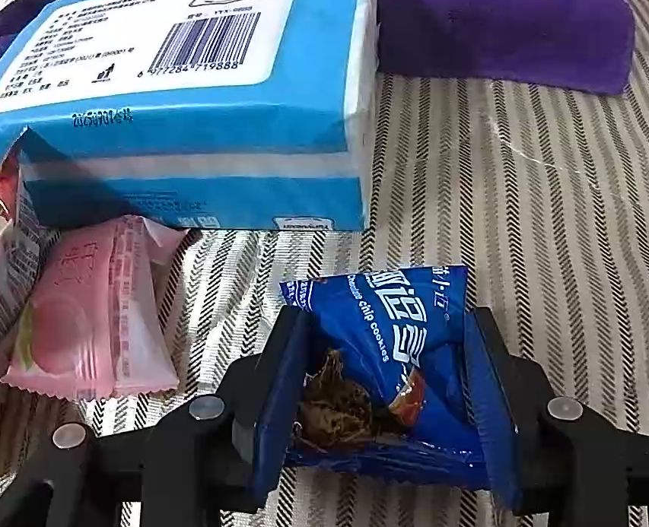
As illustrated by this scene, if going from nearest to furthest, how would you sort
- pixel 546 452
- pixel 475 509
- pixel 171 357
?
pixel 546 452
pixel 475 509
pixel 171 357

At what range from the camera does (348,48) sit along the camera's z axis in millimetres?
112

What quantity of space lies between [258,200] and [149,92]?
4.6cm

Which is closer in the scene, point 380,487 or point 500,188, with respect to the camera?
point 380,487

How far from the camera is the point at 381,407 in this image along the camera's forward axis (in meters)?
0.110

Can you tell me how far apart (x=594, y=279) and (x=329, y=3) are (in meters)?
0.119

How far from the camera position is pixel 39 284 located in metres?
0.131

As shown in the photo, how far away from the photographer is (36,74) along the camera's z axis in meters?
0.132

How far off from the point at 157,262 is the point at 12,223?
51 millimetres

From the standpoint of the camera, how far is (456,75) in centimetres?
18.1

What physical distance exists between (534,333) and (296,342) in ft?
0.227

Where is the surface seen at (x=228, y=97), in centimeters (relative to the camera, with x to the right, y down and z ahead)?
(-2.5, -4.0, 10.9)

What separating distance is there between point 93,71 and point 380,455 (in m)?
0.136

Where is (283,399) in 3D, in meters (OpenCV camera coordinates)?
(-0.009, 0.028, 0.092)

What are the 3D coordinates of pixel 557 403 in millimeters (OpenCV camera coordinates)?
(42, 27, 76)

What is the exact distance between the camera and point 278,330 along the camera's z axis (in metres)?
0.110

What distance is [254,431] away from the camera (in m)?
0.078

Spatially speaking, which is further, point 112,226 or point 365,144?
point 112,226

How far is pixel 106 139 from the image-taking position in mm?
125

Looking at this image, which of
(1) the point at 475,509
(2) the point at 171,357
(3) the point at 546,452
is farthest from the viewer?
(2) the point at 171,357

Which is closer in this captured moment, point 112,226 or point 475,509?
point 475,509

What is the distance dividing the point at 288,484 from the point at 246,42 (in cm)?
12.1

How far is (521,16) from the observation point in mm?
154
